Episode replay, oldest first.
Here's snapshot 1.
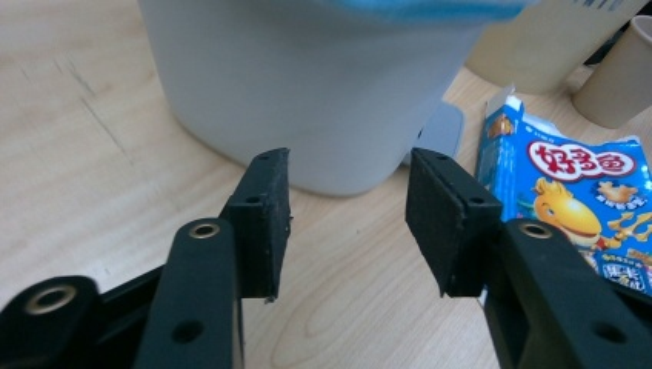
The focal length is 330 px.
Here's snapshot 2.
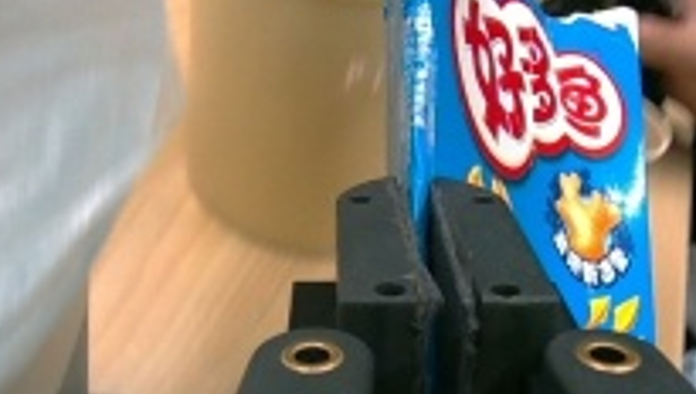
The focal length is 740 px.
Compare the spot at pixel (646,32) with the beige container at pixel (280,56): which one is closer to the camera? the beige container at pixel (280,56)
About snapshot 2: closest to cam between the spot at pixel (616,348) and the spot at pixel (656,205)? the spot at pixel (616,348)
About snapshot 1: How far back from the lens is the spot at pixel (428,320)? 188 millimeters
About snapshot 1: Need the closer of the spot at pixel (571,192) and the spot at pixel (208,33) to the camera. the spot at pixel (208,33)
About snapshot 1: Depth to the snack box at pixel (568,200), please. 232 millimeters
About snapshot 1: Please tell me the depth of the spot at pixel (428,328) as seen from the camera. 185 millimeters
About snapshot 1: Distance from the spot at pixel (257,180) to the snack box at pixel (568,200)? 235 millimeters
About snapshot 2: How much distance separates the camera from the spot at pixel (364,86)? 288 millimeters
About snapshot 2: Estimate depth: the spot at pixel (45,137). 95 millimeters
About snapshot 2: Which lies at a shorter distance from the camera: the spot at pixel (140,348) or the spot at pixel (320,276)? the spot at pixel (140,348)
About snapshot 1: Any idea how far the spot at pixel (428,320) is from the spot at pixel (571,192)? 146 millimeters
